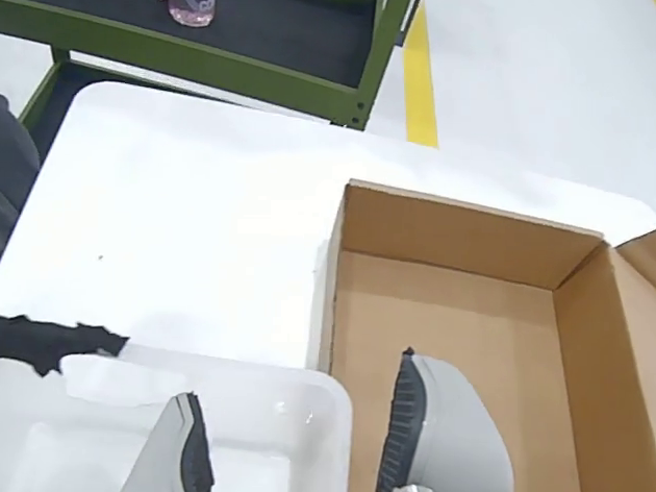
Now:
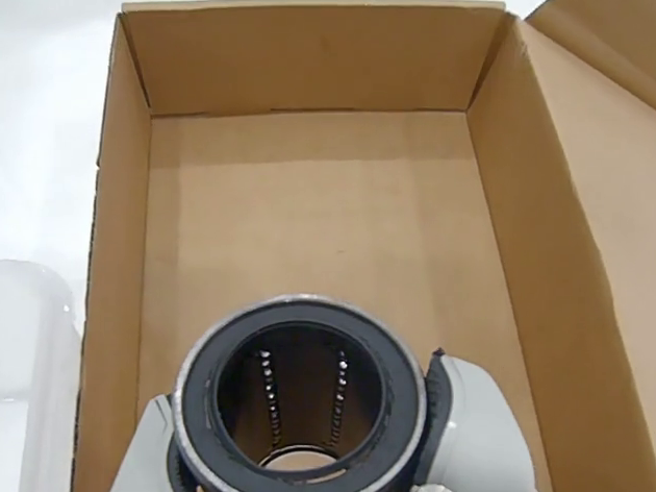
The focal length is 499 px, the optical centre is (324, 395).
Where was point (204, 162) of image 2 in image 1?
[368, 290]
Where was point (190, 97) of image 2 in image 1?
[366, 241]
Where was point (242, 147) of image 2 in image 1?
[396, 284]
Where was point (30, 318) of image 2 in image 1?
[295, 404]
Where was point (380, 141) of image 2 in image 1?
[493, 300]
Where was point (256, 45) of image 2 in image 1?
[429, 223]
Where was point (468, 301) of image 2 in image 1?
[544, 434]
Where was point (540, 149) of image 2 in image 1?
[615, 343]
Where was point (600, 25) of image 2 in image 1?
out of view
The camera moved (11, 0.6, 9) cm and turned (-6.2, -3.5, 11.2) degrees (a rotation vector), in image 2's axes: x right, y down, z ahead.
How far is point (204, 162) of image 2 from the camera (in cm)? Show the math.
In image 1: (368, 290)
Lens distortion: small
Without the rotation = (368, 290) rotated by (6.2, 3.5, -11.2) degrees = (373, 222)
Parallax in x = 373 − 204 = 169 px
Pixels from centre = 373 − 324 = 49 px
Depth = (focal length × move right − pixels from centre × move ahead) ÷ parallax = (499 × 11 − 49 × 9) ÷ 169 = (5489 − 441) ÷ 169 = 5048 ÷ 169 = 29.9 cm
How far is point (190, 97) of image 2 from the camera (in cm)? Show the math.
In image 1: (366, 241)
Lens distortion: too large to triangulate
Depth ≈ 29.5 cm
